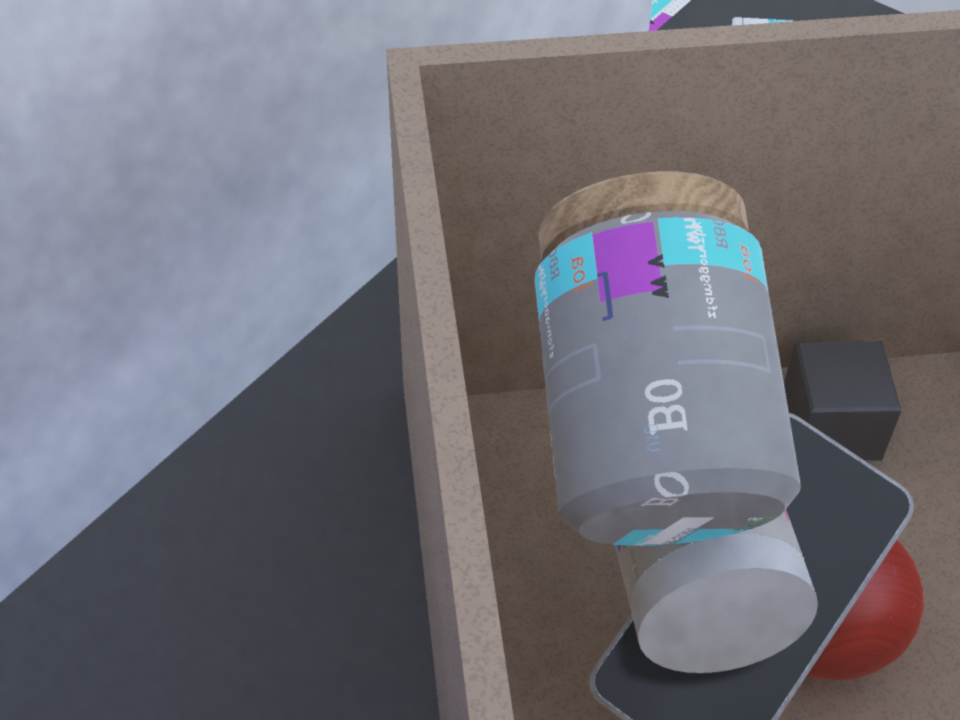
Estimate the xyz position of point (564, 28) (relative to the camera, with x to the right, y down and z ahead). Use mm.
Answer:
(60, -236, 1005)

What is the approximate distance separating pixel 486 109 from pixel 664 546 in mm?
199

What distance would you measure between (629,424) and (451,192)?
0.691 feet

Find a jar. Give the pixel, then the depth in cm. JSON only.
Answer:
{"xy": [661, 363], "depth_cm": 44.4}

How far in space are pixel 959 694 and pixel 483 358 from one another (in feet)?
0.895

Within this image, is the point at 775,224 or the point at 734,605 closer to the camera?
the point at 734,605

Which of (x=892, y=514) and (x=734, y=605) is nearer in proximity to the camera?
(x=734, y=605)

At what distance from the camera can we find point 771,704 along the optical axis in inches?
22.12

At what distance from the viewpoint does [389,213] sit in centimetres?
93.5

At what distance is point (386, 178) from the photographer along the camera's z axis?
0.909 metres

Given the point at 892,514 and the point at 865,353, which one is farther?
the point at 865,353

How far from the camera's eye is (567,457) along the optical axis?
458 mm

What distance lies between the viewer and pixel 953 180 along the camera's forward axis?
65.3cm

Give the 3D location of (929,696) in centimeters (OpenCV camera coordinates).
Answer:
(20.0, 15.0, 62.8)

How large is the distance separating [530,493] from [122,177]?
0.842 feet

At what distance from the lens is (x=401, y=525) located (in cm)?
68.6

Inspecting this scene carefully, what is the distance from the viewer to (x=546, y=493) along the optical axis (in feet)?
2.280

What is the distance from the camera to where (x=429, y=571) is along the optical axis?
59.4 cm
